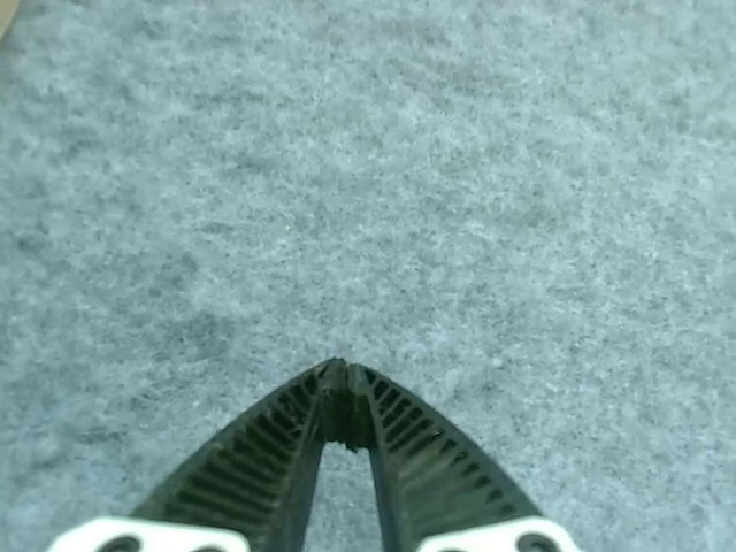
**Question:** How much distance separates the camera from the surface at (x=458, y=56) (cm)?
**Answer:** 17.0

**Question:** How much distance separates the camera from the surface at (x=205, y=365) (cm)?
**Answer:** 13.4

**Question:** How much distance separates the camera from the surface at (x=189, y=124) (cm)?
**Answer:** 14.6

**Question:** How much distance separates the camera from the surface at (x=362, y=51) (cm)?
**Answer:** 16.3

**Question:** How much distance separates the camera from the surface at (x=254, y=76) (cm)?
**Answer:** 15.3

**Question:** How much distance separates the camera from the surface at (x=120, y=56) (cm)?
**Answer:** 14.6

